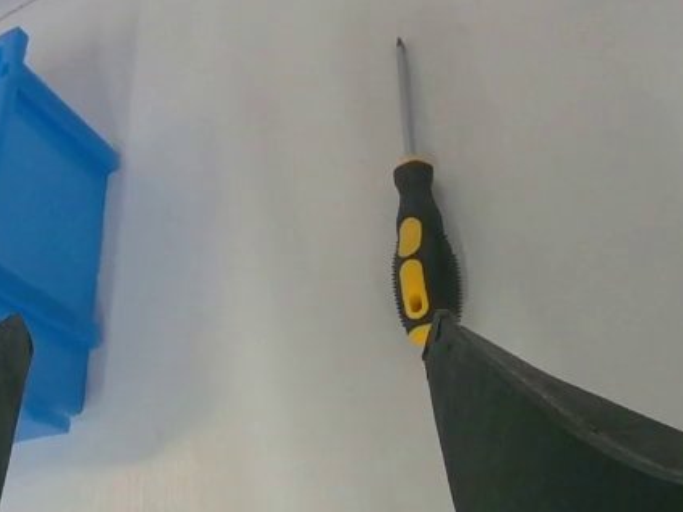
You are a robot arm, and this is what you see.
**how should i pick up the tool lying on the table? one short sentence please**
grip it around the thick handle and keep the tip pointed away from people.

**What's the range from the camera to the screwdriver at (418, 213)?**
Approximately 0.334 m.

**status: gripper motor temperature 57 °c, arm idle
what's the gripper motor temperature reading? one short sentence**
the gripper motor is at 57 °c.

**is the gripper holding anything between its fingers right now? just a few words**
no, nothing between them

**Okay, the point at (574, 256) versus the point at (482, 422): which one's closer to the camera?**
The point at (482, 422).

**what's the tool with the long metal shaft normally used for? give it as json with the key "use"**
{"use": "turning screws"}

